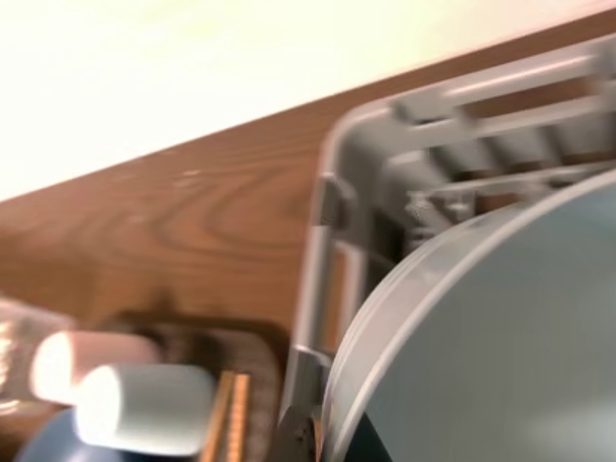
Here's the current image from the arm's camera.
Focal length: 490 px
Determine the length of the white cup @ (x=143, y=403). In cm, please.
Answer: 9.7 centimeters end to end.
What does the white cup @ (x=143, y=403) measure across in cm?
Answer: Just about 6.3 centimeters.
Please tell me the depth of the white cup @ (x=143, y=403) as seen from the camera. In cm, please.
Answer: The white cup @ (x=143, y=403) sits about 35.1 centimeters away.
